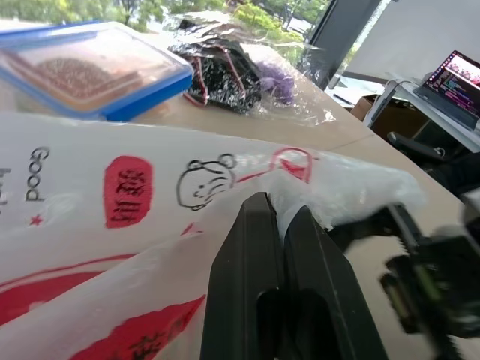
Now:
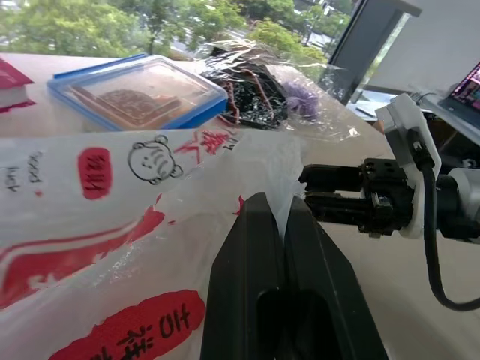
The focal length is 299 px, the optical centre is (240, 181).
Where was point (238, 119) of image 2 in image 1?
[207, 99]
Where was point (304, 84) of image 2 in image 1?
[279, 64]
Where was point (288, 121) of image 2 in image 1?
[261, 103]
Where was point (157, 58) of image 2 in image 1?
[114, 26]
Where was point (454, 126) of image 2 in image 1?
[427, 114]
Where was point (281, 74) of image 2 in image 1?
[256, 53]
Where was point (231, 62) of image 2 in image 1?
[200, 36]
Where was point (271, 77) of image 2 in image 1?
[244, 55]
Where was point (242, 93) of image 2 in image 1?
[211, 70]
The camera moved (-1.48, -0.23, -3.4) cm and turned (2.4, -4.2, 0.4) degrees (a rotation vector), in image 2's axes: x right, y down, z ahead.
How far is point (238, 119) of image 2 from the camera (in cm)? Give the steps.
In image 1: (207, 99)
Lens distortion: small
Without the rotation = (207, 99) rotated by (-2.4, 4.2, -0.4) degrees = (229, 113)
Parallax in x = 229 − 238 = -9 px, too small to triangulate
Depth by eye ≈ 47.2 cm
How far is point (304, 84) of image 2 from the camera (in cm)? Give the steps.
In image 1: (279, 64)
Lens distortion: small
Without the rotation = (279, 64) rotated by (-2.4, 4.2, -0.4) degrees = (300, 77)
Parallax in y = 77 − 84 = -7 px, too small to triangulate
Depth by eye ≈ 60.7 cm
